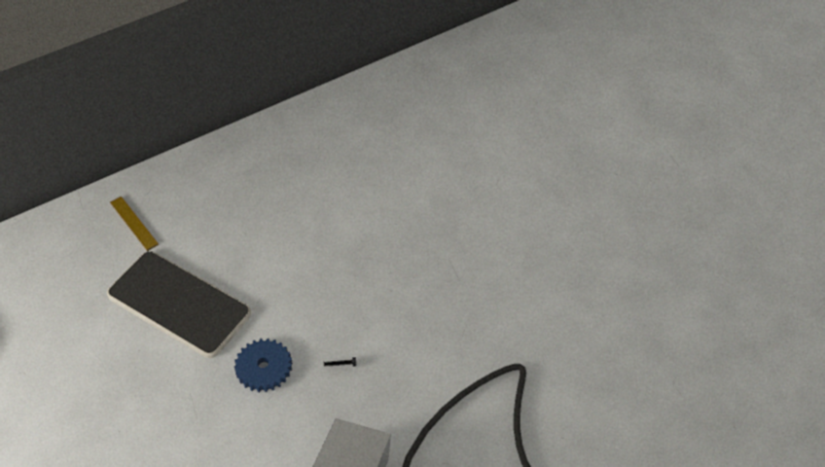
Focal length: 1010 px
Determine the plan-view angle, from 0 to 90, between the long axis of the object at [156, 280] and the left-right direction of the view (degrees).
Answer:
32
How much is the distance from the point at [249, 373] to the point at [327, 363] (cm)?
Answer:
8
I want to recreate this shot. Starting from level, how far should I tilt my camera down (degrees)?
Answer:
53
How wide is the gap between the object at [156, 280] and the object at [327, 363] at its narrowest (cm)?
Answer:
9
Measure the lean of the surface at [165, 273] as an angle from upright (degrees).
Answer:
90
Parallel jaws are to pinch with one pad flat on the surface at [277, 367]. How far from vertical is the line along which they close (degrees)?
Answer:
0
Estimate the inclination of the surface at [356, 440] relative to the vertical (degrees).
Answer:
75
